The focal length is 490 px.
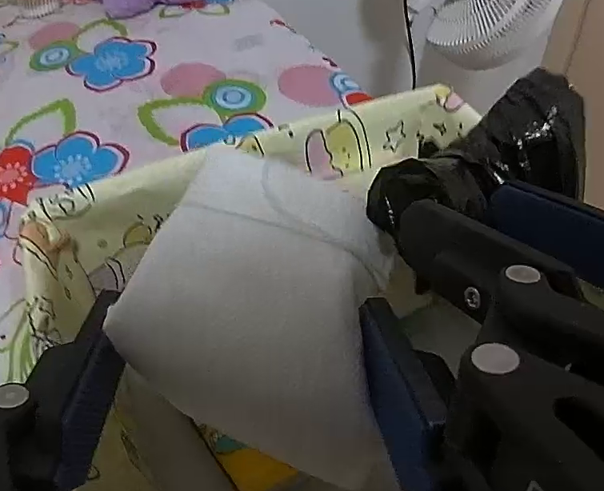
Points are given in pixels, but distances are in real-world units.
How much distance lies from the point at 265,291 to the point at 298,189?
3.5 centimetres

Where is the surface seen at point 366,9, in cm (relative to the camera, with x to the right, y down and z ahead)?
(12.1, -40.7, 78.7)

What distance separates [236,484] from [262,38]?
38.3 cm

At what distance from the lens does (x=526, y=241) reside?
0.129 meters

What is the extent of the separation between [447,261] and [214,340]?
5.1 centimetres

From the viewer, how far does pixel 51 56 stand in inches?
15.63

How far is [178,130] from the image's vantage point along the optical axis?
0.335 m

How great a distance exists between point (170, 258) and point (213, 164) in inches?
1.40

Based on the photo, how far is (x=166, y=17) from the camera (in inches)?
17.64

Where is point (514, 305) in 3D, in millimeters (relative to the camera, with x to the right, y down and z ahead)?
(35, 11, 76)

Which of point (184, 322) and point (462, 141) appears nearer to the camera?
point (184, 322)

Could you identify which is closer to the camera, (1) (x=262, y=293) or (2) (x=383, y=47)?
(1) (x=262, y=293)

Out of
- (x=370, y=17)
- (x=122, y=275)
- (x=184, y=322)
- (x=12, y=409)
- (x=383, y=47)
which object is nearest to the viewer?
(x=12, y=409)

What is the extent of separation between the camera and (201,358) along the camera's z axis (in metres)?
0.096

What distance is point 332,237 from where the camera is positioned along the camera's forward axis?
12.2 centimetres

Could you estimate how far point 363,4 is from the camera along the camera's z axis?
77.6cm

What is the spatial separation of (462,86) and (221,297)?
3.823 ft

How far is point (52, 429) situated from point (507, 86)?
134.8cm

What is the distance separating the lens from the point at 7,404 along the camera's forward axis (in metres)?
0.069

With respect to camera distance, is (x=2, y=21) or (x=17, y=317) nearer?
(x=17, y=317)

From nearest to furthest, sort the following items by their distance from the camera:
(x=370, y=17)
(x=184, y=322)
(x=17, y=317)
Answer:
(x=184, y=322)
(x=17, y=317)
(x=370, y=17)

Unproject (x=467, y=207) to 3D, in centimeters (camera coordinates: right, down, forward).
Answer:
(4.6, -0.9, 13.2)

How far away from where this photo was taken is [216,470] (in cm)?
18.8
